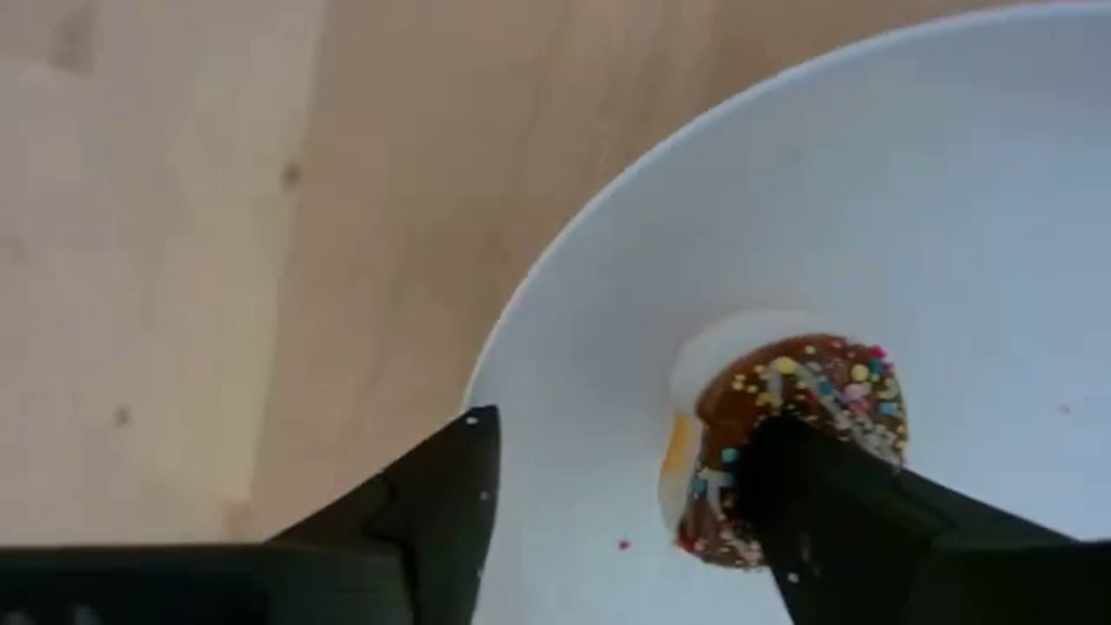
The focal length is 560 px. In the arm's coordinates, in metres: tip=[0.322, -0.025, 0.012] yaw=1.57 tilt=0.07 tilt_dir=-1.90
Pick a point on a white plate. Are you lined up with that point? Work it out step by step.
White plate: pixel (974, 209)
Spot straight below the gripper: (611, 408)
Gap right in the image ≈ 0.060 m
Gap up in the image ≈ 0.040 m
Image right, in the arm's axes = (cos(yaw), sin(yaw)) = (cos(1.57), sin(1.57)) = (0.001, 1.000)
Image up, in the arm's axes = (-sin(yaw), cos(yaw)) = (-1.000, 0.001)
Move = gap right · image right + gap up · image up = 0.060 · (0.001, 1.000) + 0.040 · (-1.000, 0.001) = (-0.040, 0.060) m
Goal = tip + move = (0.322, -0.025) + (-0.040, 0.060) = (0.282, 0.035) m
Length of the move = √((-0.040)² + 0.060²) = 0.072 m
Lined up (within 0.02 m)? 0.072 ≥ 0.02, so no
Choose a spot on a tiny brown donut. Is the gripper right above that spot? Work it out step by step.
Tiny brown donut: pixel (733, 405)
Spot straight below the gripper: (611, 408)
Gap right in the image ≈ 0.020 m
Gap up in the image ≈ 0.008 m
Image right, in the arm's axes = (cos(yaw), sin(yaw)) = (cos(1.57), sin(1.57)) = (0.001, 1.000)
Image up, in the arm's axes = (-sin(yaw), cos(yaw)) = (-1.000, 0.001)
Move = gap right · image right + gap up · image up = 0.020 · (0.001, 1.000) + 0.008 · (-1.000, 0.001) = (-0.008, 0.020) m
Goal = tip + move = (0.322, -0.025) + (-0.008, 0.020) = (0.314, -0.005) m
Length of the move = √((-0.008)² + 0.020²) = 0.022 m
Lined up (within 0.02 m)? 0.022 ≥ 0.02, so no
